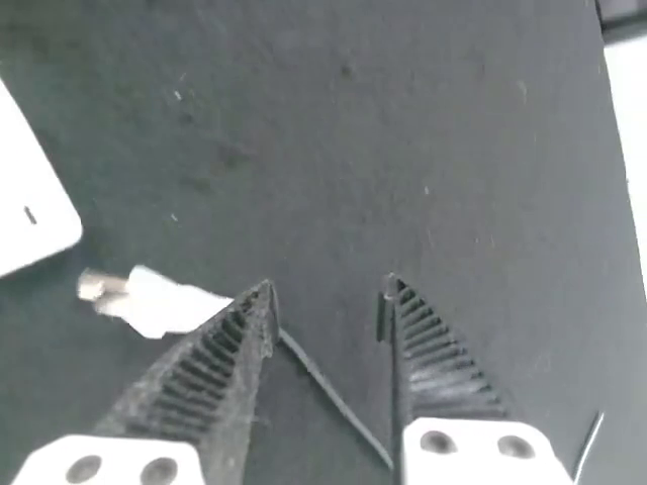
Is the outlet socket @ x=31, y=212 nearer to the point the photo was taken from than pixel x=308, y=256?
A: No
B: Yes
B
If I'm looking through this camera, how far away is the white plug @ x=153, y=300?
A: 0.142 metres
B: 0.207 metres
A
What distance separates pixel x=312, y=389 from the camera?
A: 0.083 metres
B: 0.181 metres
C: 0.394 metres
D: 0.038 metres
B
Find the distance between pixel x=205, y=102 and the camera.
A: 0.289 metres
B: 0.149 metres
B
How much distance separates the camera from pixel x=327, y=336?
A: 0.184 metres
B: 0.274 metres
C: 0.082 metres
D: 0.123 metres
A
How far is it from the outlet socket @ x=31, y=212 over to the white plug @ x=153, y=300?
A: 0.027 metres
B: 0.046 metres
B
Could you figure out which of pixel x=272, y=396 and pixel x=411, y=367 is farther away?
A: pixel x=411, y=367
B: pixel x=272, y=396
B
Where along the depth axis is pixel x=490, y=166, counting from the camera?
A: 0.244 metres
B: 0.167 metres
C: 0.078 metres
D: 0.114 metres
A
